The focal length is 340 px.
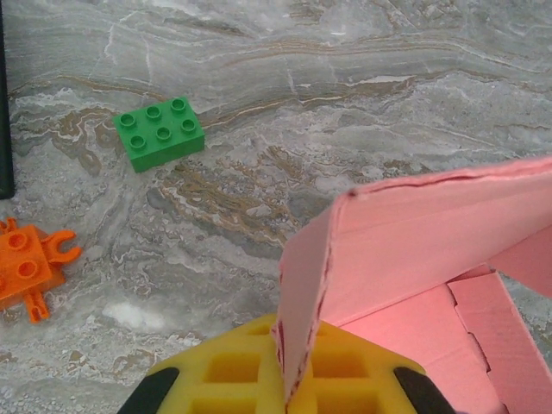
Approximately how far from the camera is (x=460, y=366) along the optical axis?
0.222m

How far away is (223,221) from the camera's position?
219 mm

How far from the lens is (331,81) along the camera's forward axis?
27.8cm

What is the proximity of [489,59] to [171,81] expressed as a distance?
0.307 metres

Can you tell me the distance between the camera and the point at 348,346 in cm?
7.1

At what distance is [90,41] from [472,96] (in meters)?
0.322

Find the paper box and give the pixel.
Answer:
[431, 233]

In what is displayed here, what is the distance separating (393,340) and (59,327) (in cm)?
19.5

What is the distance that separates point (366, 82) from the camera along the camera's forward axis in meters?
0.287

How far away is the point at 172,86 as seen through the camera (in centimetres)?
24.4

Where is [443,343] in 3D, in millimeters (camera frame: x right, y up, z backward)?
(109, -91, -224)

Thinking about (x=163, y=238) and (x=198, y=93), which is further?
(x=198, y=93)

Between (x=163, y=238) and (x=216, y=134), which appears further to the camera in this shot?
(x=216, y=134)

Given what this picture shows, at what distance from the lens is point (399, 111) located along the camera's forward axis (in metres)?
0.284

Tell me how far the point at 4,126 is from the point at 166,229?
116mm

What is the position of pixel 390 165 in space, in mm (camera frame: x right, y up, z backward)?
(86, 33, -263)

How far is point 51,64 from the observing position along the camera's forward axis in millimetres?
229

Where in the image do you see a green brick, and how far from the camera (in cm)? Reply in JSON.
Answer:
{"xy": [159, 132], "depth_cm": 20.7}

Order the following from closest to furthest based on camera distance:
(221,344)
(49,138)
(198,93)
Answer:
(221,344) < (49,138) < (198,93)
